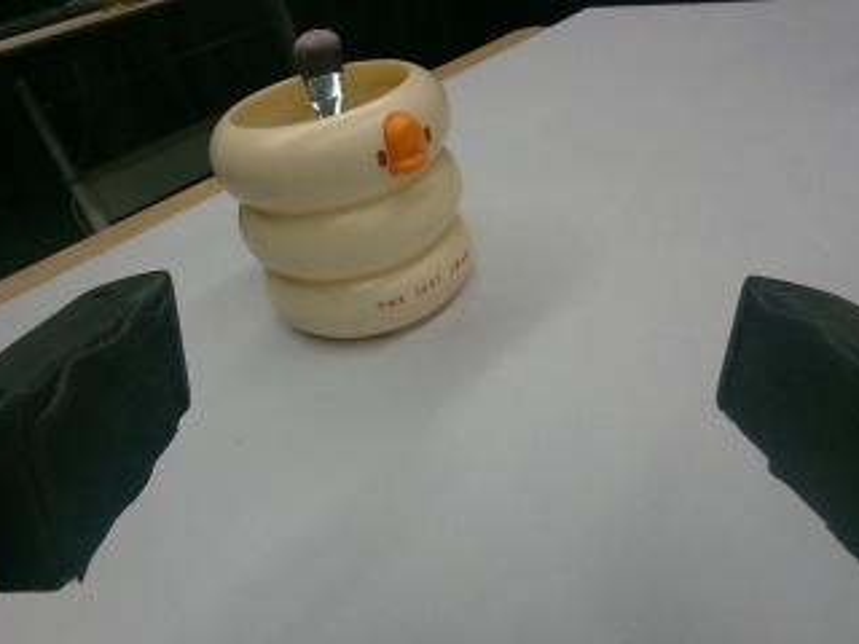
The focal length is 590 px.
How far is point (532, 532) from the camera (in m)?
0.174
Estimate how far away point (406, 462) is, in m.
0.204
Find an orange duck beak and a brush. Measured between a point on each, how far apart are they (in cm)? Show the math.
Orange duck beak: at (403, 156), depth ≈ 21.5 cm
Brush: at (318, 46), depth ≈ 26.7 cm
Difference across the image ≈ 7.7 cm
Depth difference = 26.7 - 21.5 = 5.2 cm
Straight-line distance = √(difference across the image² + depth difference²) = √(7.7² + 5.2²) = 9.3 cm
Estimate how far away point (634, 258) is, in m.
0.274
